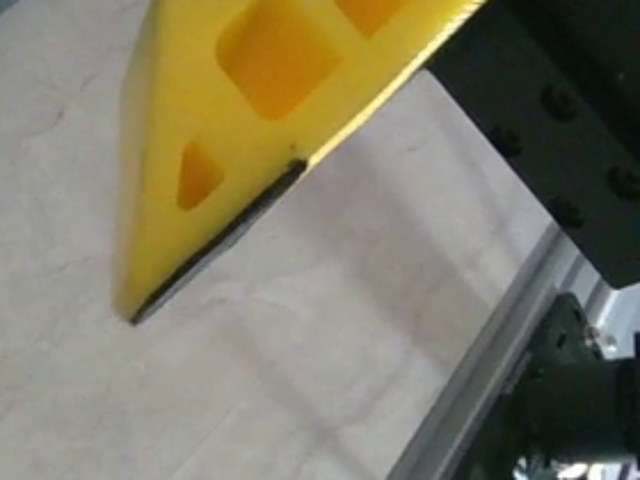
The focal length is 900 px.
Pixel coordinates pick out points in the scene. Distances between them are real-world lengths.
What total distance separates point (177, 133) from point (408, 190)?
17.28 inches

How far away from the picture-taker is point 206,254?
94mm

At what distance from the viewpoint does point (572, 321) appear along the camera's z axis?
0.63 metres

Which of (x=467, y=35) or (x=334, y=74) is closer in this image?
(x=334, y=74)

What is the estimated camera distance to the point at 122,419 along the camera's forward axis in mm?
341

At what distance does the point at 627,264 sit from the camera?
0.15 m

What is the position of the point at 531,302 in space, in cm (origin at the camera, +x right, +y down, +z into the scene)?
(13.9, 4.3, 61.1)

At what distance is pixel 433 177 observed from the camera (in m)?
0.55

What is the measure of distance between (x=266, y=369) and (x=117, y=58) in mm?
152

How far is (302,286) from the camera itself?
43.9 centimetres

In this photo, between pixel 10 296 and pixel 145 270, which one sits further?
pixel 10 296

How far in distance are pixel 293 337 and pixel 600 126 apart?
30.1cm

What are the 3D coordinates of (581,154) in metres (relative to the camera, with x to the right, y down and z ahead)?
(0.040, -0.013, 0.144)

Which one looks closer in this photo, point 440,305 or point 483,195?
point 440,305

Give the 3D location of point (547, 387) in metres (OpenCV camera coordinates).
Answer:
(0.136, 0.089, 0.550)

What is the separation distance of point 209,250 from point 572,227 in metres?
0.08

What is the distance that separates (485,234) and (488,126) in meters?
0.43

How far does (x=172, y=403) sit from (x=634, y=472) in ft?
1.26

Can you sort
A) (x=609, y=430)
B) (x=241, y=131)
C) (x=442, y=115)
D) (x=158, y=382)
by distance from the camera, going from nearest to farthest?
(x=241, y=131) → (x=158, y=382) → (x=609, y=430) → (x=442, y=115)

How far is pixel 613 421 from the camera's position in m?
0.52

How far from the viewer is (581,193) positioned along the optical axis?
0.15m

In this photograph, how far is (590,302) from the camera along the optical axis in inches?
26.76

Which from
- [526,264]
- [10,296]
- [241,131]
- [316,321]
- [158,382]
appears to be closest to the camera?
[241,131]
